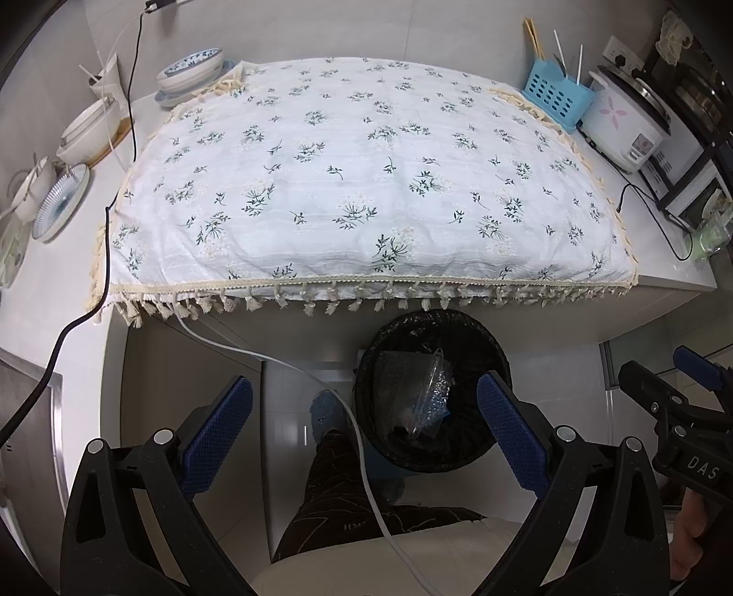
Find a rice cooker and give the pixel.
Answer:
[626,124]

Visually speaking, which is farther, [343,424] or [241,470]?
[343,424]

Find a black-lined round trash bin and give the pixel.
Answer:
(493, 362)

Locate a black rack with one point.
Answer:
(701, 138)

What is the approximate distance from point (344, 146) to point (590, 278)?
0.387m

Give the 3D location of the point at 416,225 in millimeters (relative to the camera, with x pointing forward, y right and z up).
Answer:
(278, 54, 77)

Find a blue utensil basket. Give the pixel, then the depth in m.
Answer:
(557, 99), 0.391 m

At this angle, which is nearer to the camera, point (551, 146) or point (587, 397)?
point (551, 146)

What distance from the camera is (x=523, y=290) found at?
1.095 ft

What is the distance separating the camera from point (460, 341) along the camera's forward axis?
52.0cm

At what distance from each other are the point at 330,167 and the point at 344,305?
21.3cm

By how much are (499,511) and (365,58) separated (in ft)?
5.341

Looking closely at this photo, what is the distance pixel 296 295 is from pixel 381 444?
0.268 metres

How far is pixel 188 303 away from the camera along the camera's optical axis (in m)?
0.283

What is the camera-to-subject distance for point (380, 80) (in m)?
0.421

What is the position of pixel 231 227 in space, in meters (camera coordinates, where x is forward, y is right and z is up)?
(0.271, -0.142, 0.079)

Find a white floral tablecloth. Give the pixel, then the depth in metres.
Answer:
(367, 184), 0.301 metres

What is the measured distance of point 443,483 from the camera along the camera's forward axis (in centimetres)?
91.6

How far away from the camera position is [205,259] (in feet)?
0.848

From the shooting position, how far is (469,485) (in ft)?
3.008

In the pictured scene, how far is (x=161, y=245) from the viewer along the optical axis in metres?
0.259

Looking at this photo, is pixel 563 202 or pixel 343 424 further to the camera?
pixel 343 424
